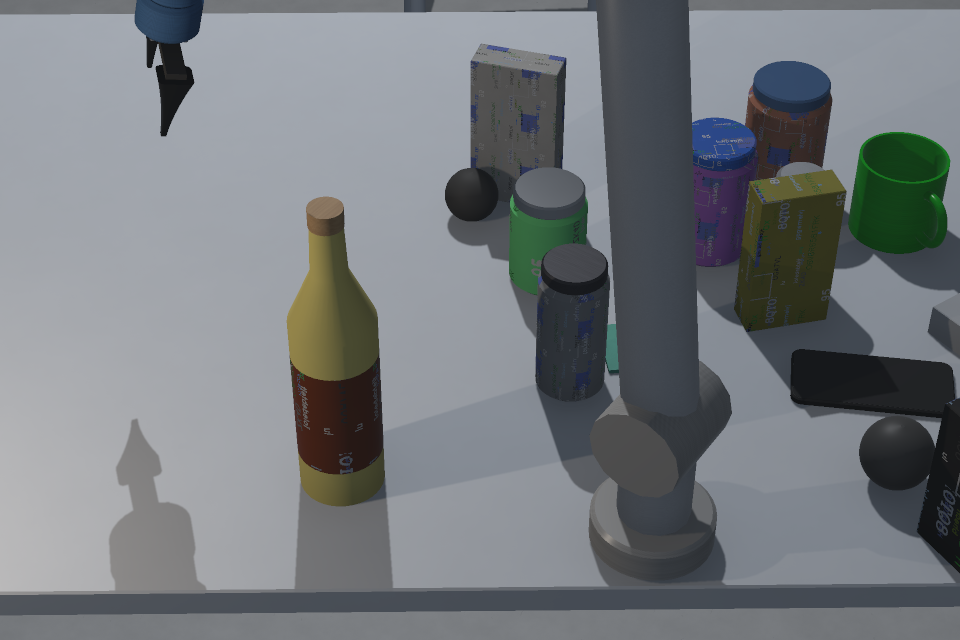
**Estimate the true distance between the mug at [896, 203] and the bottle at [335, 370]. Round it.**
Approximately 0.7 meters.

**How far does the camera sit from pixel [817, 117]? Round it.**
Roughly 1.9 meters.

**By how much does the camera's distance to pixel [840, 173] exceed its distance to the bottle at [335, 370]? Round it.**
0.5 meters more distance.

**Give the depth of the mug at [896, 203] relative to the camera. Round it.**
I'd estimate 1.9 meters.

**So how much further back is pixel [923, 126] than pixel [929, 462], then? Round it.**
Depth difference is 0.5 meters.

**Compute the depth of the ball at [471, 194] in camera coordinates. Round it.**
Roughly 1.9 meters.

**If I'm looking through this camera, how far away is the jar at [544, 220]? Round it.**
1.8 meters or so.

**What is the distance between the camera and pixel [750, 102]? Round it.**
Pixel [750, 102] sits about 1.9 meters away.

